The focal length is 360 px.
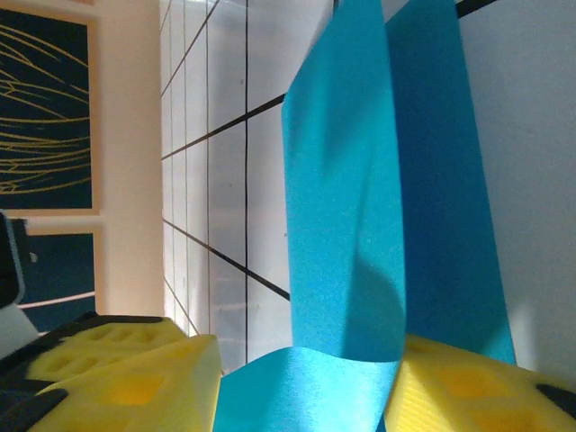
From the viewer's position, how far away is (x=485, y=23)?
0.270 ft

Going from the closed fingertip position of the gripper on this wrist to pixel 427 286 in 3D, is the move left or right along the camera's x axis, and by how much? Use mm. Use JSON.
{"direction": "right", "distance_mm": 36}

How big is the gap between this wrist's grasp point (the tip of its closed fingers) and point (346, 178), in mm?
51

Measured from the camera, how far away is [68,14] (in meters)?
0.577

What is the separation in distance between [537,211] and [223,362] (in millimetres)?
269

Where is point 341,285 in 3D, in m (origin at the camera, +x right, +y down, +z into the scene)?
(0.017, 0.020, 0.110)

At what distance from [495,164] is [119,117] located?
656mm

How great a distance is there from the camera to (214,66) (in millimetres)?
289

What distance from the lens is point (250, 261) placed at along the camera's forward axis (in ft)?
0.746

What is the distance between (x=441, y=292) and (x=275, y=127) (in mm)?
125

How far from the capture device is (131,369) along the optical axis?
0.236 feet

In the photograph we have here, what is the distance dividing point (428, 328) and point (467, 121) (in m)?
0.054

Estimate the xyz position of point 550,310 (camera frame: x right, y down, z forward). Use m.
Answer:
(0.054, 0.019, 0.072)

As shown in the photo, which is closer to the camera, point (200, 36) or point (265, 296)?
point (265, 296)

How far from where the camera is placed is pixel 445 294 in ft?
0.300

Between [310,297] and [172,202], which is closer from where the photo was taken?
[310,297]

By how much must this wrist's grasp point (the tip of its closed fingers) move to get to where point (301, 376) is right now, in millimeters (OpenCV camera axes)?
(3, 16, 21)

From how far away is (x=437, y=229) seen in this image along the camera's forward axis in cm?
9.3

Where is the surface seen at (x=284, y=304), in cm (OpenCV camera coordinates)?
(-0.1, 4.4, 18.4)

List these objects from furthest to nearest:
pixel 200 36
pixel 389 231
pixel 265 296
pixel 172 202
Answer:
pixel 172 202, pixel 200 36, pixel 265 296, pixel 389 231

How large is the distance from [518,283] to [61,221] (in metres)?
0.672

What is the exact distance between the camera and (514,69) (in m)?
0.077

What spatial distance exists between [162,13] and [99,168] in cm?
27.2

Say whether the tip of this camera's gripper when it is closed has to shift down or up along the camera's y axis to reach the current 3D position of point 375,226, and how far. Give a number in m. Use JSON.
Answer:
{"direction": "up", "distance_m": 0.033}

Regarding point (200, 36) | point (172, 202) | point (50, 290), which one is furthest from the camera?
point (50, 290)

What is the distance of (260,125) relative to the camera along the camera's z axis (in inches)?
8.12

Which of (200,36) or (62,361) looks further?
(200,36)
